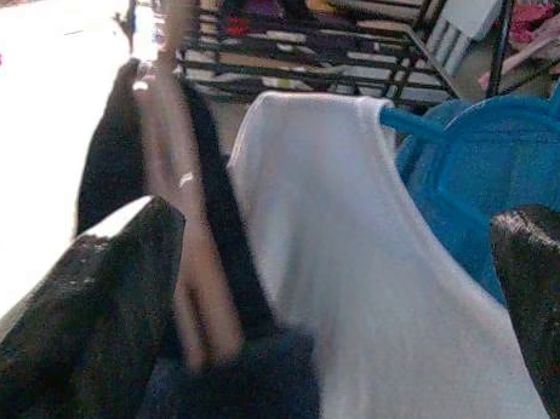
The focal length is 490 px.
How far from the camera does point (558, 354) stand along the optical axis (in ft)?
0.255

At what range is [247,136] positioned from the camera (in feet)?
0.961

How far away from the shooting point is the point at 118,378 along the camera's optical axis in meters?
0.073

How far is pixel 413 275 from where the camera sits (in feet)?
0.824

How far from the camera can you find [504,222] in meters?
0.098

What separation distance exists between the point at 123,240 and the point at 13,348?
0.022m

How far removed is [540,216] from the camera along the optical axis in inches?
3.60

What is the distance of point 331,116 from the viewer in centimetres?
26.8

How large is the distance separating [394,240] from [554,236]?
0.561ft

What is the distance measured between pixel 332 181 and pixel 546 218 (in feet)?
0.606

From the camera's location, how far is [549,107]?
0.708ft

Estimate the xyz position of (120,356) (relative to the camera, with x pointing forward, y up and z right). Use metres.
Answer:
(0.073, -0.021, -0.023)

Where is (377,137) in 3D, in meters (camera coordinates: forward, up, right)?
(0.251, 0.037, 0.049)

